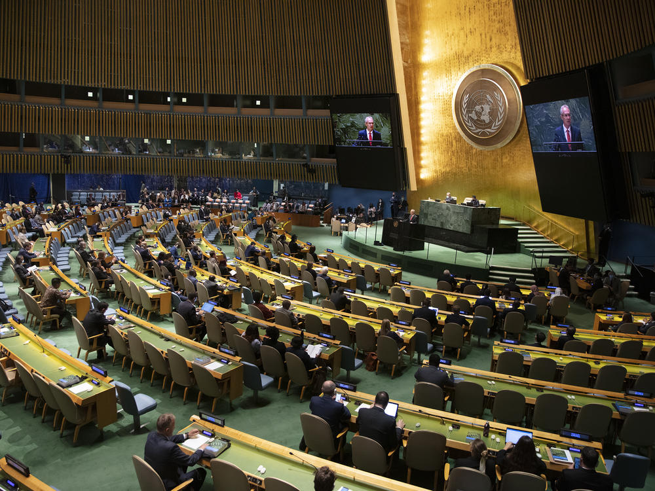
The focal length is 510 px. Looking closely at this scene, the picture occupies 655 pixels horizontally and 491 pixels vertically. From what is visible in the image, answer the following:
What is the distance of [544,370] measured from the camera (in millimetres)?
7742

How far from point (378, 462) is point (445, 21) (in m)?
21.1

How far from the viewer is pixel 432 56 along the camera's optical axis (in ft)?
75.4

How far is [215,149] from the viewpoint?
1204 inches

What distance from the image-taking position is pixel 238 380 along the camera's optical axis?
23.9 feet

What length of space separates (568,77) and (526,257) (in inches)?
242

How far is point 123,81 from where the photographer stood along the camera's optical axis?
27203 mm

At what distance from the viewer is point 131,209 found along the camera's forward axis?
24016mm

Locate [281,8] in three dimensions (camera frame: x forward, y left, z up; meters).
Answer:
(26.59, 2.43, 12.44)

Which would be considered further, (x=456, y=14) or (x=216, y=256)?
(x=456, y=14)

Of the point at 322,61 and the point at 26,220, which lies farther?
the point at 322,61

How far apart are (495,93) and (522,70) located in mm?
1417

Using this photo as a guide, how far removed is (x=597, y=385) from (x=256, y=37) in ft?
82.2

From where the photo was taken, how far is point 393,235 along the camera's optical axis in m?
18.8

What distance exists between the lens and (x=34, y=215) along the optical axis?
66.5 feet

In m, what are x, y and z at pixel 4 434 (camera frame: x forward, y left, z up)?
(6.49, 4.14, -2.42)

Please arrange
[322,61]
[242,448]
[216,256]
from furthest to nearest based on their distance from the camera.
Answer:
1. [322,61]
2. [216,256]
3. [242,448]

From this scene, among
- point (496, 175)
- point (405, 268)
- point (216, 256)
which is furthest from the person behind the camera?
point (496, 175)

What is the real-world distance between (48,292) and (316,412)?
6970 mm

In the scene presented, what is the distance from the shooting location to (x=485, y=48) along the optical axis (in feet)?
67.1

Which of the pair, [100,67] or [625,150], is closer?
[625,150]

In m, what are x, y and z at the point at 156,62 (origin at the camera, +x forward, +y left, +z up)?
(27.36, 9.26, 9.89)

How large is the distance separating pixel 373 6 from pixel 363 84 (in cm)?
361
